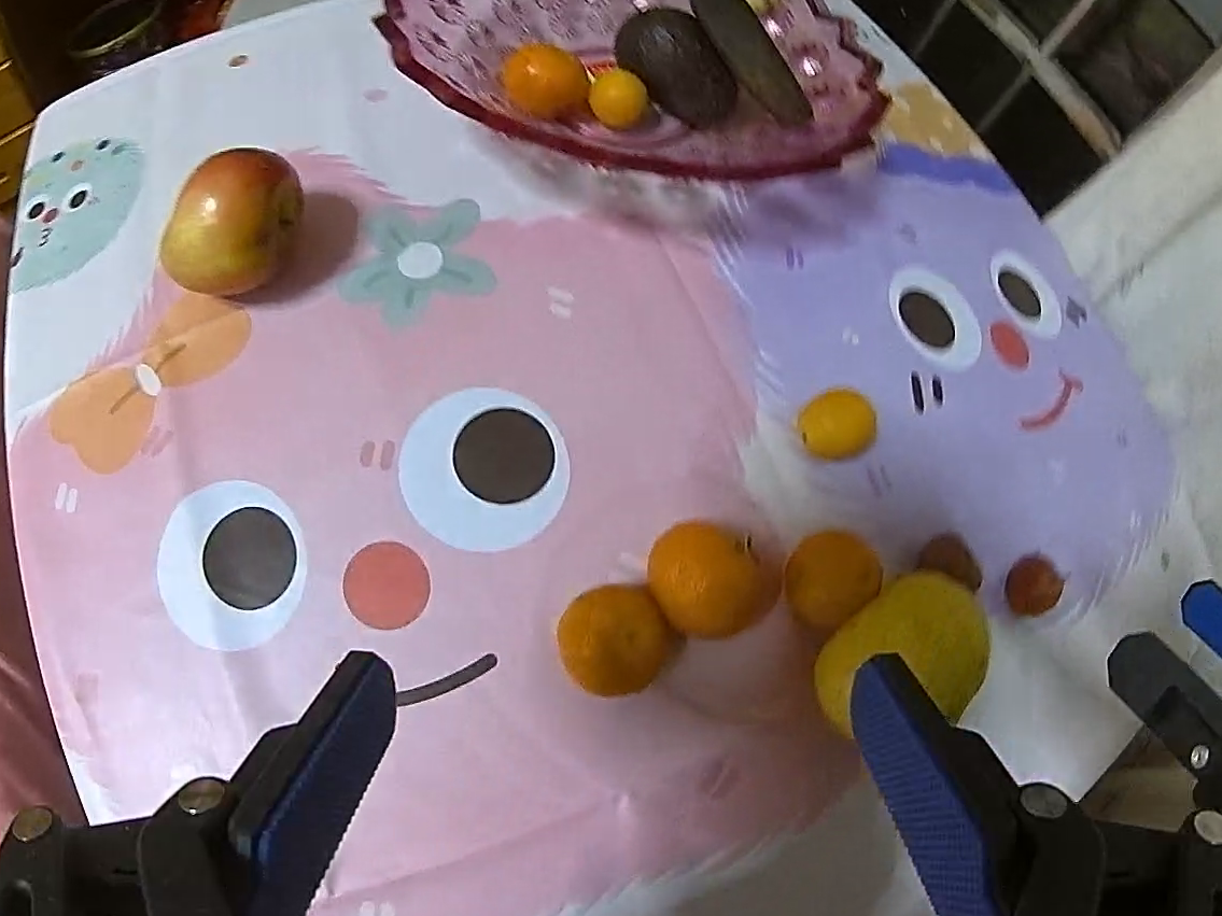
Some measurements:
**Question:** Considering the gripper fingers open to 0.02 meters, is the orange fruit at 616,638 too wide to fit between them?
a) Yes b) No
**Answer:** a

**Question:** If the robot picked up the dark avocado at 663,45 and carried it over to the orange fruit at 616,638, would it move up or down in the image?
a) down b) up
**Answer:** a

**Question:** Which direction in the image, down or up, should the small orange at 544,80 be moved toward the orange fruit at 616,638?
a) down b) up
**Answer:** a

